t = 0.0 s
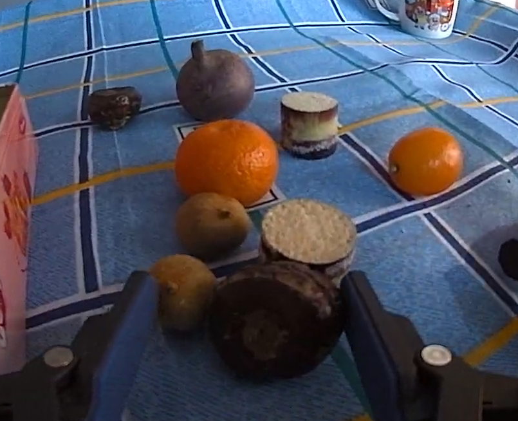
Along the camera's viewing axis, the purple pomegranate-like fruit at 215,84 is 8.8 inches out.
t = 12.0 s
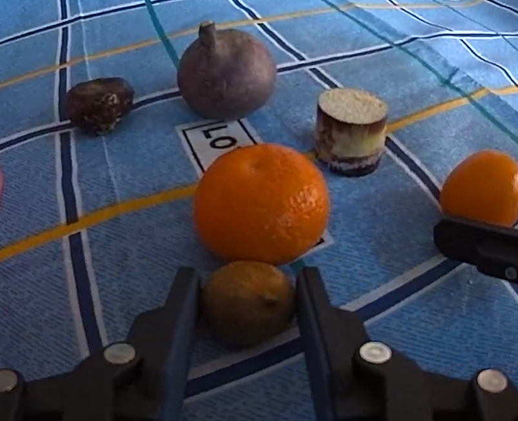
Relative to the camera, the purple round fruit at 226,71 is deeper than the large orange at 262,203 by 1.9 inches.
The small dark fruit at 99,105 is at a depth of 7.1 inches.
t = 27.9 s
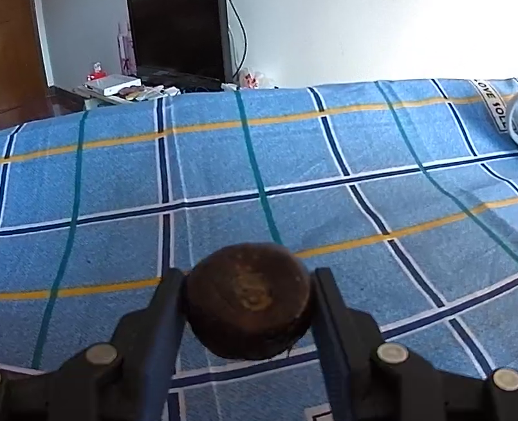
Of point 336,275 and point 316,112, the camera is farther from point 316,112.
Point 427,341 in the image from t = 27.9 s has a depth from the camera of 7.5 inches.
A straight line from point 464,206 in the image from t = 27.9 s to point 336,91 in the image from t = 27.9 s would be 7.0 inches long.
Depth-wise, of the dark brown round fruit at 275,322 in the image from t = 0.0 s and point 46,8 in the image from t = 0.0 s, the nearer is the dark brown round fruit at 275,322 in the image from t = 0.0 s.
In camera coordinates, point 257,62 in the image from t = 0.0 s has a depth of 13.4 inches.
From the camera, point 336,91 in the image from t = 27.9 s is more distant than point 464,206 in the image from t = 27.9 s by 3.8 inches.
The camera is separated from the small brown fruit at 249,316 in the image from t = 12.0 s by 4.4 inches.
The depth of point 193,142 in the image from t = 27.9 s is 13.5 inches.
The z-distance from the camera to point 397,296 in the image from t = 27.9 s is 8.7 inches.
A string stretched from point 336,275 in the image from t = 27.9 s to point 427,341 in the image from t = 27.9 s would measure 2.9 inches.
